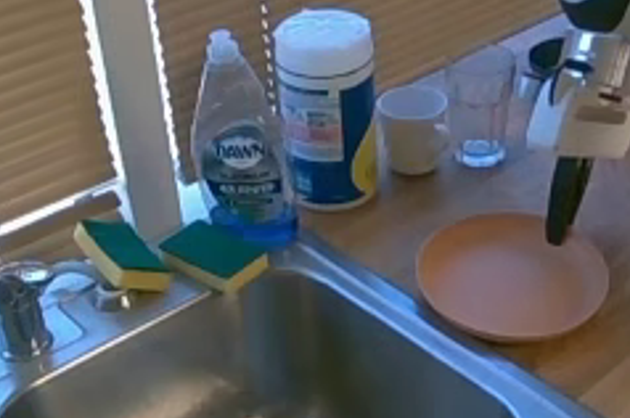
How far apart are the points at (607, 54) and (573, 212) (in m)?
0.18
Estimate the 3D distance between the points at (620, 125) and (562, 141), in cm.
14.0
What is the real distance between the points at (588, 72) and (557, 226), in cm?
17.0
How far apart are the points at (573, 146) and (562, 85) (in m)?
0.07
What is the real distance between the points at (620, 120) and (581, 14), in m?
0.23
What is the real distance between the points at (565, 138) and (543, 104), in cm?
4.1
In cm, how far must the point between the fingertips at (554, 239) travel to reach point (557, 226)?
1.9
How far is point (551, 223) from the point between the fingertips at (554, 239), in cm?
2.0
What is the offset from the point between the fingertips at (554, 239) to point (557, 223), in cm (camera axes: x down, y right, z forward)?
-1.8, 0.1, -1.2
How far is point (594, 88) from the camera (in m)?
1.08
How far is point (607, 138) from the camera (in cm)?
114.3
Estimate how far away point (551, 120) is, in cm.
104.1
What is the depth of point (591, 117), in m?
1.10
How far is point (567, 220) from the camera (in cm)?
113.1
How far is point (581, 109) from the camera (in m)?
1.07
